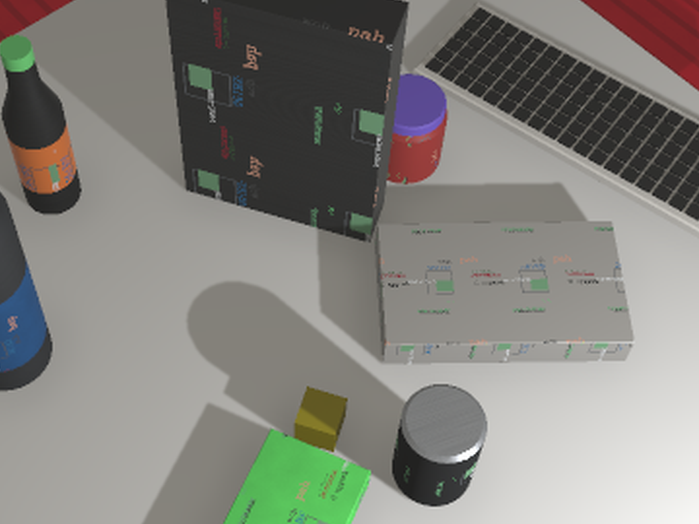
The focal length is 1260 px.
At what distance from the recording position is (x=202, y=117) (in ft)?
3.988

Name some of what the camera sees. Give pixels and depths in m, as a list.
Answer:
- keyboard [624, 136]: 1.381 m
- box [284, 90]: 1.143 m
- can [437, 445]: 1.077 m

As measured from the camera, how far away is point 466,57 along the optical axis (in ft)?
4.687

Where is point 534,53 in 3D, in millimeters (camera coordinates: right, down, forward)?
(208, -235, 1436)

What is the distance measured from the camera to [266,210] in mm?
1319

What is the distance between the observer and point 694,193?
1.343 meters

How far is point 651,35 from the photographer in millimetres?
2350

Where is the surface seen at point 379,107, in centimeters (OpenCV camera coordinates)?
(2.7, -13.7, 112.3)

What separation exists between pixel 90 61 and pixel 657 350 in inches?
27.41

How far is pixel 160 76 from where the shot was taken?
4.648ft

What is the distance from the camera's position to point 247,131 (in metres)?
1.212

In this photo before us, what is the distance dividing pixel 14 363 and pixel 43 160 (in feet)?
0.684

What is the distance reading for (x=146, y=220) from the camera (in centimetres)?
131.4

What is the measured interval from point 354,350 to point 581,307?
0.223 metres
